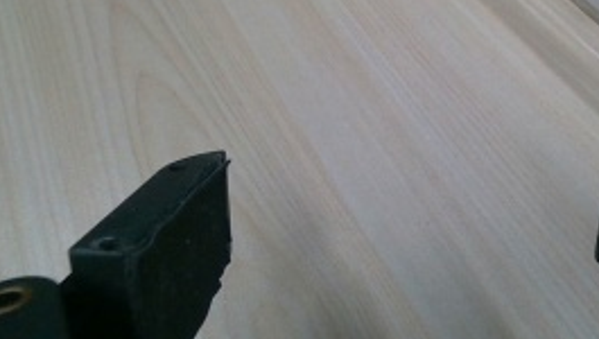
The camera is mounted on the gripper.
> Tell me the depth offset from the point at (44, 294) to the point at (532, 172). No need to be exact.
roughly 3 inches
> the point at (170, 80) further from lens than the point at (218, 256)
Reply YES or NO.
YES
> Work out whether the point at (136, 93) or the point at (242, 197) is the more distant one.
the point at (136, 93)
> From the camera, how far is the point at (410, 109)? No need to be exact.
roughly 6 inches
